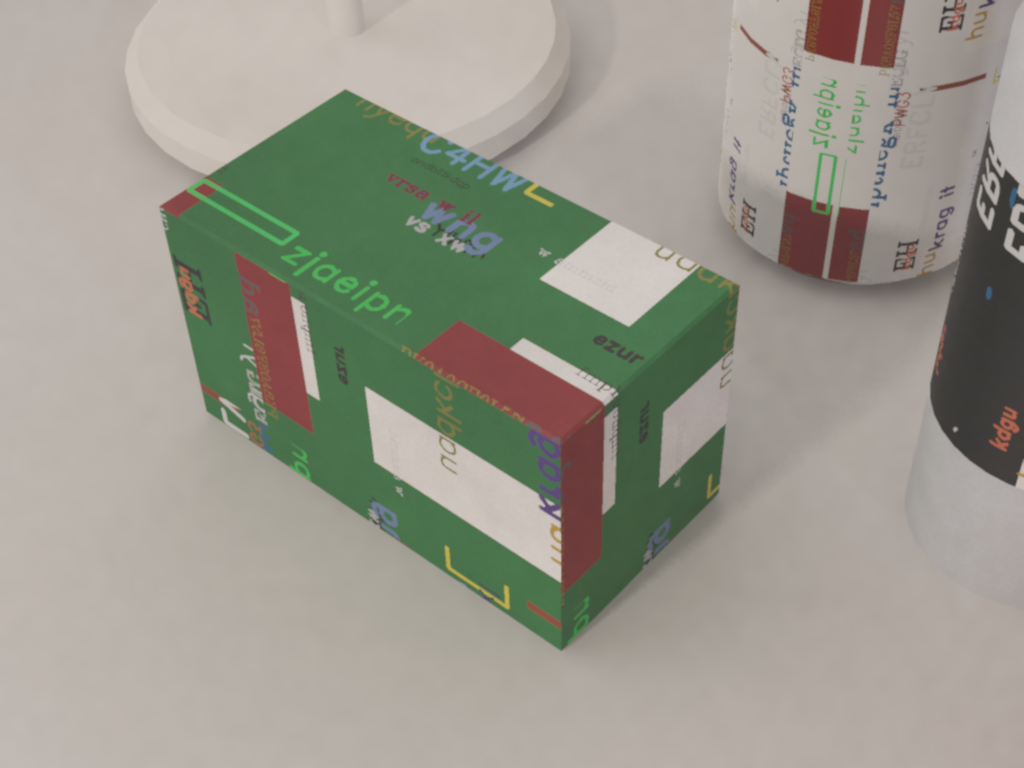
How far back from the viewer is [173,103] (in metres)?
0.50

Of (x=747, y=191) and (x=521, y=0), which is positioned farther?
(x=521, y=0)

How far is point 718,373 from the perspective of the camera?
366mm

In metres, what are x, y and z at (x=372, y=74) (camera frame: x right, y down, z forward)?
(-0.046, -0.102, 0.513)

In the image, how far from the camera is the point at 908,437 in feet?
1.36

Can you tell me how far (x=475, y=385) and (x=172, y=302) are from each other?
6.41 inches

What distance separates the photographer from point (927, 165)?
42.4cm

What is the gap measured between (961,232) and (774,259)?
0.05 m

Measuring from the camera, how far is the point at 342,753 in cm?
35.1

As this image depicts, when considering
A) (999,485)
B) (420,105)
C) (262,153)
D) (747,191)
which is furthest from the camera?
(420,105)

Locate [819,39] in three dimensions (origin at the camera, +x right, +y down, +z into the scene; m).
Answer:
(0.079, -0.089, 0.403)

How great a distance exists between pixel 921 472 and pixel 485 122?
0.19 metres

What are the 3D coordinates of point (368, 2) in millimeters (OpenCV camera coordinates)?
(-50, -133, 546)

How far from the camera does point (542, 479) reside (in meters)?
0.33

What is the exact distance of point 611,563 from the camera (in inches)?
14.49

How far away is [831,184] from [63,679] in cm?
23.9

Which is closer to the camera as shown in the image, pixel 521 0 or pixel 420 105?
pixel 420 105

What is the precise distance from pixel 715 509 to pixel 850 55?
0.399ft

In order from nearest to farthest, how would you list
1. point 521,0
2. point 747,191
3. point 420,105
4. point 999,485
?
point 999,485 < point 747,191 < point 420,105 < point 521,0

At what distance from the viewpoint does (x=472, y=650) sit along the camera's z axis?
1.215 ft

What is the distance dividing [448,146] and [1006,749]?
194 mm

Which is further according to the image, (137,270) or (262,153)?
(137,270)

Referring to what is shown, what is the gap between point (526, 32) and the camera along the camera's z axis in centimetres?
52.9
